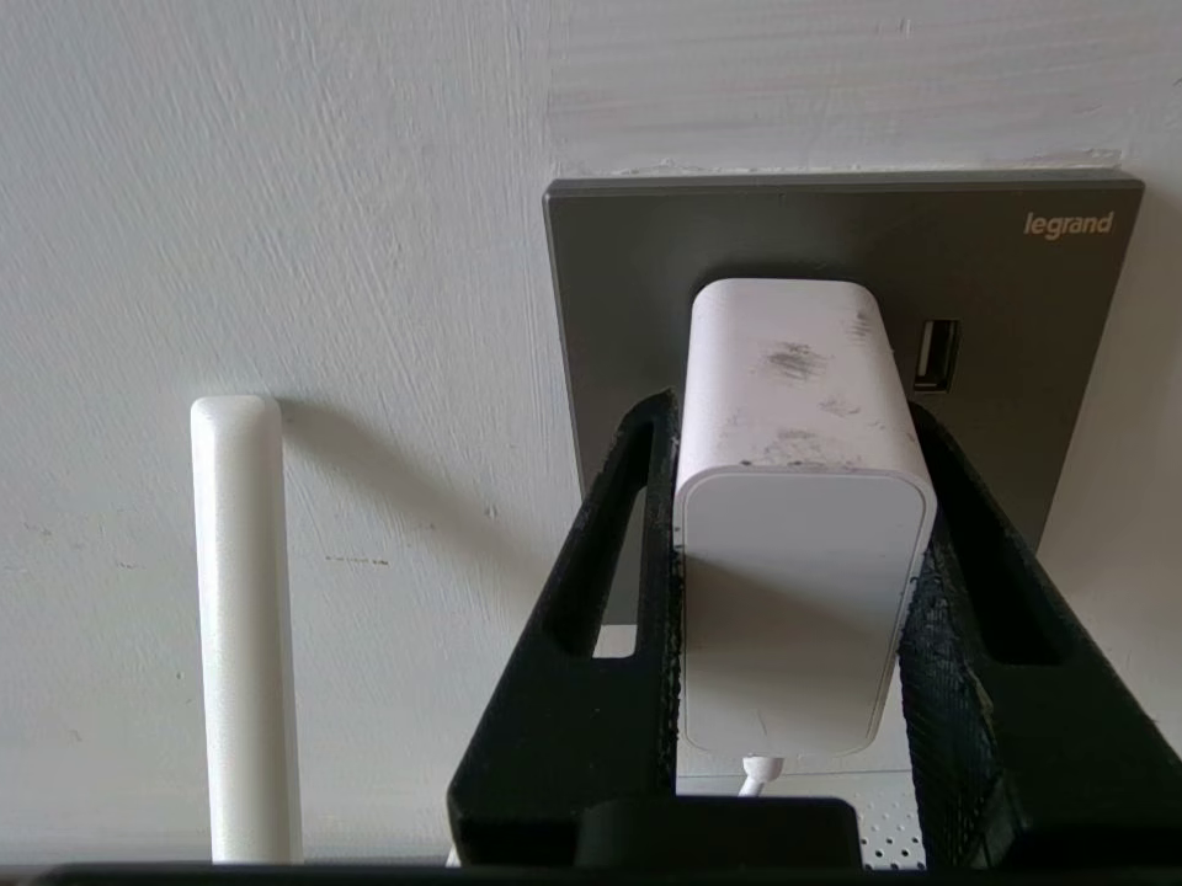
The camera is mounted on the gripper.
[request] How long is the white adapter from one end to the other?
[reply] about 2.8 inches
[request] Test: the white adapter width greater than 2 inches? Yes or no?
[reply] no
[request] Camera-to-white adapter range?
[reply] about 3.6 inches
